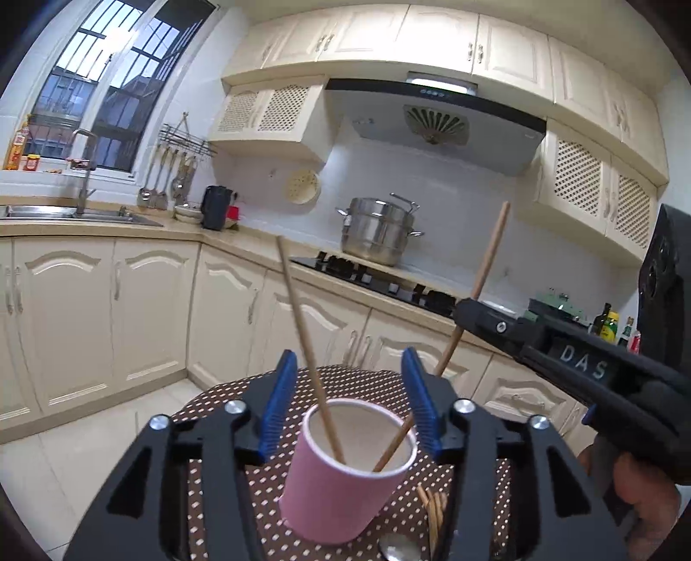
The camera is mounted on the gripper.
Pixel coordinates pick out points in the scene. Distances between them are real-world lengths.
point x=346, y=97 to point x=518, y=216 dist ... 93.6 centimetres
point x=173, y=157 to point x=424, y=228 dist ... 144.4 centimetres
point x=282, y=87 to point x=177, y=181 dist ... 80.3 centimetres
